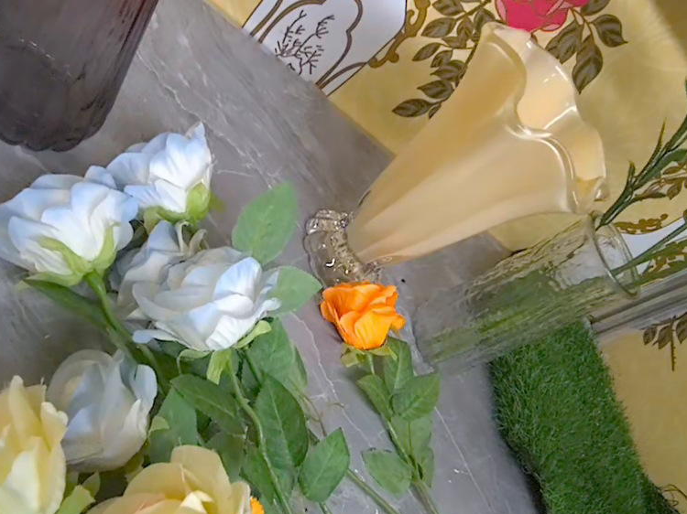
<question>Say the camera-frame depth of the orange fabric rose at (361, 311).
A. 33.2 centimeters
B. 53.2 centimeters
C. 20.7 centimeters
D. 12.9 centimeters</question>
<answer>B.</answer>
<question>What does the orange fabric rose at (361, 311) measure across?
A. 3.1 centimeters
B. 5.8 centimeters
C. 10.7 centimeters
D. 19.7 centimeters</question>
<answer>B.</answer>
